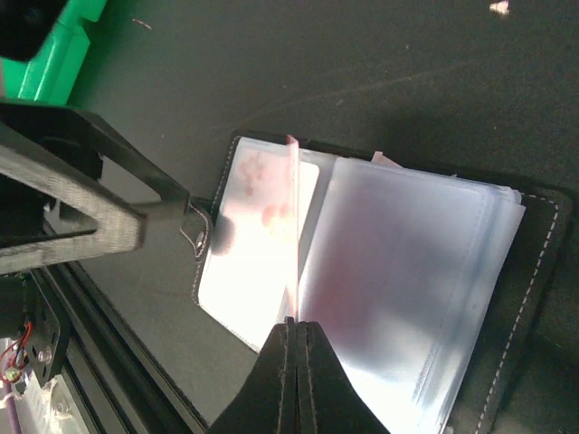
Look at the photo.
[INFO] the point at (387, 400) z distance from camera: 12 centimeters
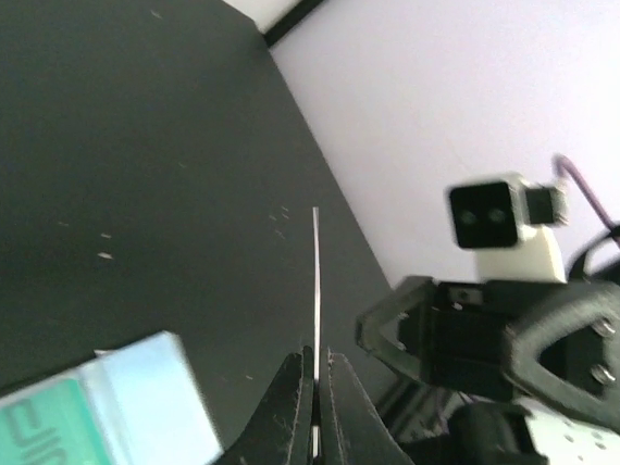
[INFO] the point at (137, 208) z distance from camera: 37 centimeters
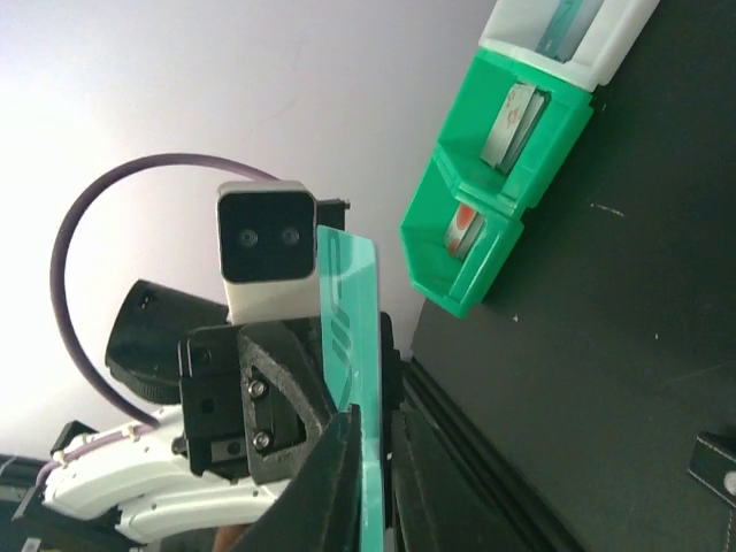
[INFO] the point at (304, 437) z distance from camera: 18 centimeters
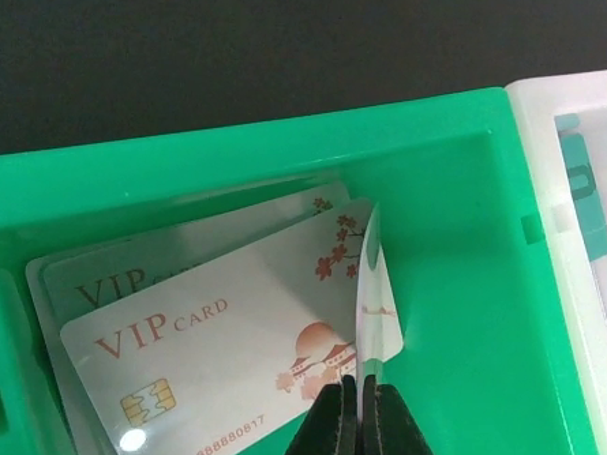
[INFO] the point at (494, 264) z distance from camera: 13 centimeters
